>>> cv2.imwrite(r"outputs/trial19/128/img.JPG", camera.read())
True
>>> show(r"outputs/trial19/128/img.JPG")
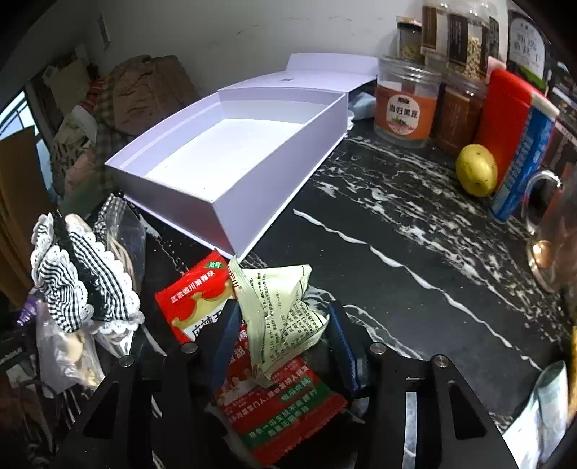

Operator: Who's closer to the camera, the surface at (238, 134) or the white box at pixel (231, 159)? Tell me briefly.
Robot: The white box at pixel (231, 159) is closest.
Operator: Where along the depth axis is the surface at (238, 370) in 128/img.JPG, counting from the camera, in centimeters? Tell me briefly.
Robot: Somewhere near 10.4 centimeters.
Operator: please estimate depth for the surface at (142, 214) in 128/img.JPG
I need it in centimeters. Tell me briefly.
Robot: Looks like 21.0 centimeters.
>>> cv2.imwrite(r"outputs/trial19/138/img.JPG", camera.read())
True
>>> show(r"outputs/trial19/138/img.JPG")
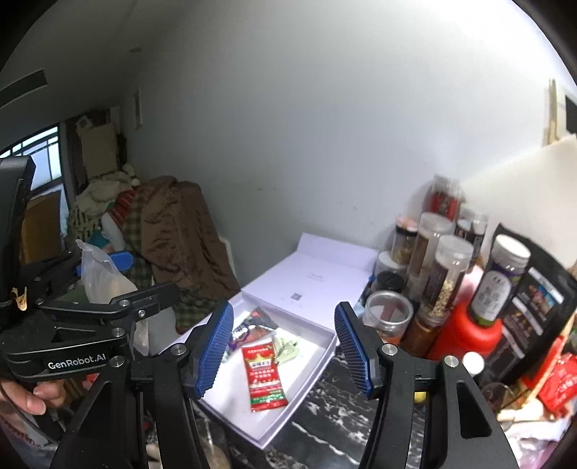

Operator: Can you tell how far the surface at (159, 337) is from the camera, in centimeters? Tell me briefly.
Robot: Its depth is about 69.5 centimeters.
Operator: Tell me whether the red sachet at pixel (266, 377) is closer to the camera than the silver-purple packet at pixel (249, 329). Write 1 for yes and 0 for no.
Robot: 1
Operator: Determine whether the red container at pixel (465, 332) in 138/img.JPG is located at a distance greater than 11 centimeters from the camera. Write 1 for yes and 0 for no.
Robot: 1
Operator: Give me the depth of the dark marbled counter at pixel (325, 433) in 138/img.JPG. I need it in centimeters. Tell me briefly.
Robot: 23.8 centimeters, roughly.
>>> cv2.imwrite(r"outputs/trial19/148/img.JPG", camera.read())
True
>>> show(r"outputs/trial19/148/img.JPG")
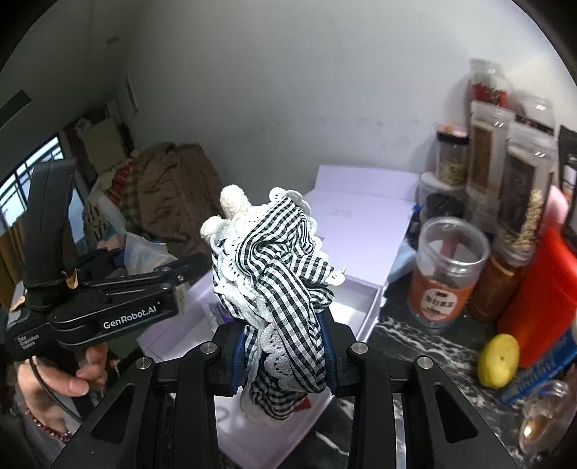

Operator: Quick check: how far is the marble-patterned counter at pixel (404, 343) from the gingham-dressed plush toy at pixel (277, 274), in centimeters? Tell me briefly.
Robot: 21.7 centimeters
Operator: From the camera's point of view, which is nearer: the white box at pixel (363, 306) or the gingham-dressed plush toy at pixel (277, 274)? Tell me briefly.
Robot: The gingham-dressed plush toy sits closer.
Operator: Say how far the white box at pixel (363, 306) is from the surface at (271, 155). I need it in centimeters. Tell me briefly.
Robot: Around 51.4 centimeters, point to point.
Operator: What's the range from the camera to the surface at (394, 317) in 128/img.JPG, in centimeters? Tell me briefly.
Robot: The surface at (394, 317) in 128/img.JPG sits about 12.2 centimeters away.
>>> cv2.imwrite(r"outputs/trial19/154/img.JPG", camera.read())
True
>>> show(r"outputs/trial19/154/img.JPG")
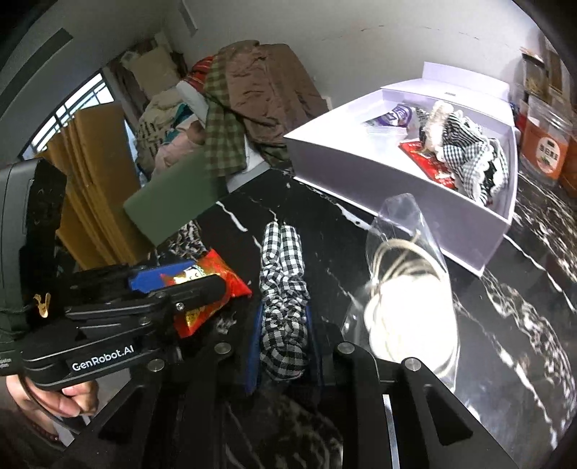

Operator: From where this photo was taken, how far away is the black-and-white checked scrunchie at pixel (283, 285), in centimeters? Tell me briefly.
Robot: It's about 11.8 centimeters away.
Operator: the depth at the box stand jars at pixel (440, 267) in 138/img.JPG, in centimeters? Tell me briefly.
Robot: I'd estimate 26.2 centimeters.
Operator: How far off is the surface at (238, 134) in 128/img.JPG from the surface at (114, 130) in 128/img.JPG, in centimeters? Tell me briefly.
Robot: Around 57.8 centimeters.
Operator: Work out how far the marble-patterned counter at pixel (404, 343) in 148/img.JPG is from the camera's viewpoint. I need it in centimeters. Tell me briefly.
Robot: 21.8 centimeters.
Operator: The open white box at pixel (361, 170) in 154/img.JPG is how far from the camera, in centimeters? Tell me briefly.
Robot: About 16.7 centimeters.
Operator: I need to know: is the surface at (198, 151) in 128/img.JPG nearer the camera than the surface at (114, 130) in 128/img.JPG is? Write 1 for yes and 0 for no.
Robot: 1
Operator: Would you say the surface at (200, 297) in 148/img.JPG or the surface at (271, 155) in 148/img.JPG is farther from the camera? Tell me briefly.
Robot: the surface at (271, 155) in 148/img.JPG
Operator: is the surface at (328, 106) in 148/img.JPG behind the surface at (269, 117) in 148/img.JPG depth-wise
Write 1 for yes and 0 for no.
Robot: 0
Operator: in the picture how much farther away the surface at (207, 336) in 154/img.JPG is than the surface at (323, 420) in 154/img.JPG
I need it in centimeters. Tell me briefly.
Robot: That's about 6.0 centimeters.
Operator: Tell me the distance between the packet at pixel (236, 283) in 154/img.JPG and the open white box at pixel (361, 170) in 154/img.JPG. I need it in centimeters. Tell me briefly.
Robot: About 13.2 centimeters.
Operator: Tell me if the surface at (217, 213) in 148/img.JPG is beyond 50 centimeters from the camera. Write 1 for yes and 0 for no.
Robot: 1
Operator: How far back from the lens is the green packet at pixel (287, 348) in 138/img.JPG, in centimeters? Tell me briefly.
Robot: The depth is 37.0 centimeters.
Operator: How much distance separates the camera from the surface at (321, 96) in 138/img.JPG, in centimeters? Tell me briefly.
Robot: Around 46.2 centimeters.
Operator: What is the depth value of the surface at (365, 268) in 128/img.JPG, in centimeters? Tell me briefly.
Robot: The camera is 14.5 centimeters from the surface at (365, 268) in 128/img.JPG.
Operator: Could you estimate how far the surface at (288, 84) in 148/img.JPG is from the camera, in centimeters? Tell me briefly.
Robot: Its depth is about 42.4 centimeters.
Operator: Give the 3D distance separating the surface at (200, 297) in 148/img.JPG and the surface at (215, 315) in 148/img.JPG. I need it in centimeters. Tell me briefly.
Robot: roughly 4.5 centimeters
